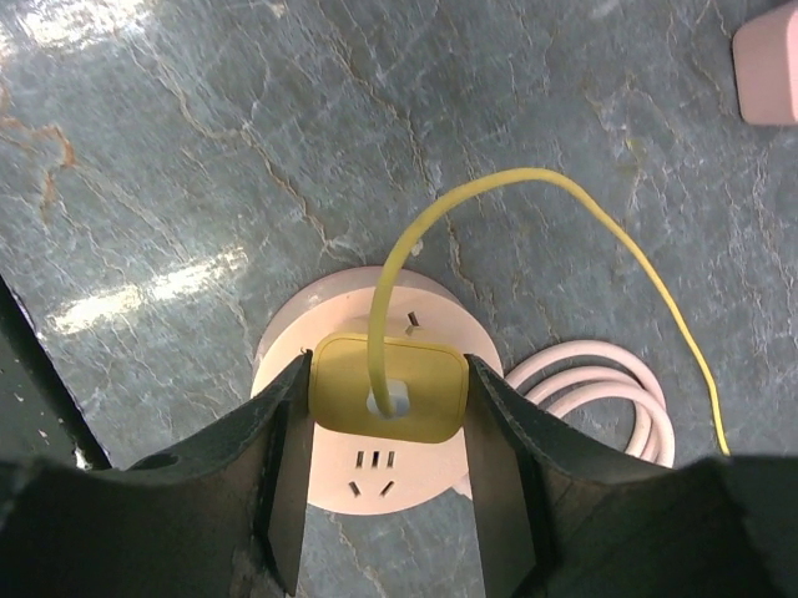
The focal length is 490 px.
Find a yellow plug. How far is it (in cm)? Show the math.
Position in the image: (428, 368)
Edges: (312, 373), (467, 390)
Size in the image = √((467 - 312)² + (390 - 373)²) = 156 px
Physical size ≈ 4.1 cm
Distance = focal length × physical size / size in the image = 490 × 4.1 / 156 = 12.9 cm
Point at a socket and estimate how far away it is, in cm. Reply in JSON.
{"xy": [362, 474], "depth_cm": 19.7}
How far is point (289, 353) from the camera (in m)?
0.175
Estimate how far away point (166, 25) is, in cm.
16.1
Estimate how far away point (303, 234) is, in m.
0.191
